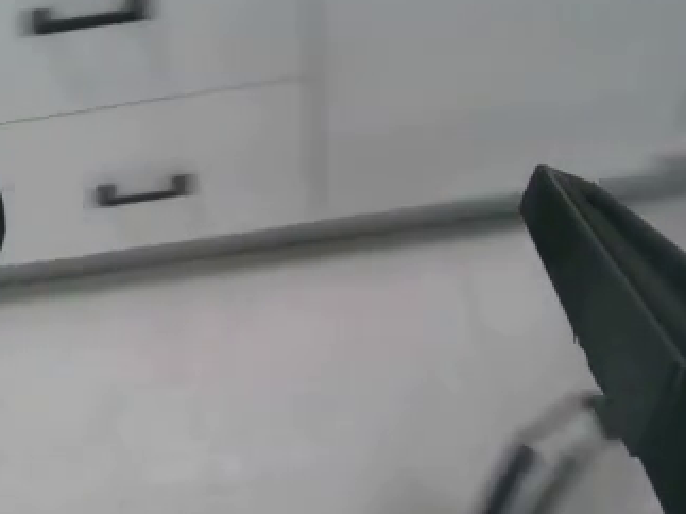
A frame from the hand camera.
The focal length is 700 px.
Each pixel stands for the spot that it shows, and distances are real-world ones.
Q: Distance between the spot at <132, 198> and the spot at <591, 136> please
A: 513 mm
Q: How distant is the spot at <245, 230> from the spot at <241, 402>?
A: 204 mm
Q: Depth estimate for the spot at <427, 202>, please.
A: 858 mm
Q: What's the camera's distance to the spot at <245, 230>?
A: 825 mm
Q: Work out how far the spot at <241, 402> is from the camera's viewpoint.
A: 816 mm
